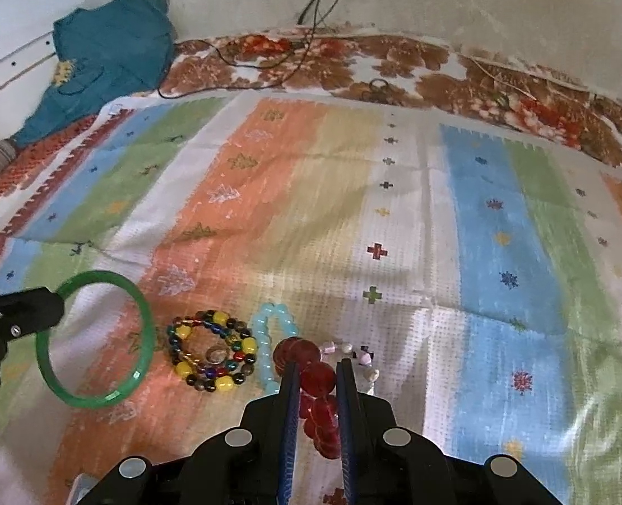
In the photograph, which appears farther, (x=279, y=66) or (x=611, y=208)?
(x=279, y=66)

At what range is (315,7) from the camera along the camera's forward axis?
0.737m

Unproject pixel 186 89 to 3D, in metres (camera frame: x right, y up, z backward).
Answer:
(-0.277, 0.369, -0.673)

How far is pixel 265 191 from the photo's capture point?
406 mm

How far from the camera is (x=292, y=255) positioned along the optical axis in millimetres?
333

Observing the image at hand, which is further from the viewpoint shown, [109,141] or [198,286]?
[109,141]

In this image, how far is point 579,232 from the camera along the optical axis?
0.366 metres

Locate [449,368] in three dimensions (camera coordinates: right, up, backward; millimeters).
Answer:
(111, -91, -249)

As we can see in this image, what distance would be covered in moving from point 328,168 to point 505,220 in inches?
9.14

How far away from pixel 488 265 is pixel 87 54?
3.480 ft

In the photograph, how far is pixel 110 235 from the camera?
1.190ft

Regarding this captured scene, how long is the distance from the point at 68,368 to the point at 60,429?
61 millimetres

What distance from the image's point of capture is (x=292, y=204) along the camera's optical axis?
1.275ft

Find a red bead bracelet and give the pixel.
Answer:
[319, 378]

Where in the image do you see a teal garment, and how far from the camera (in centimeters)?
[112, 52], 68.8 centimeters

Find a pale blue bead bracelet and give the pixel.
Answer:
[269,327]

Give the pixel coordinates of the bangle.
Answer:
[144, 316]

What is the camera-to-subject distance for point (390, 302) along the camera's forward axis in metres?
0.292

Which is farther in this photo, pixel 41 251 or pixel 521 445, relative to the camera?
pixel 41 251

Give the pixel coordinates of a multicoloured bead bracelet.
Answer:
[211,352]

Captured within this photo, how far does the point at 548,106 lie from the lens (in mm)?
577

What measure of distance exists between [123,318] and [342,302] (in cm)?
20.8
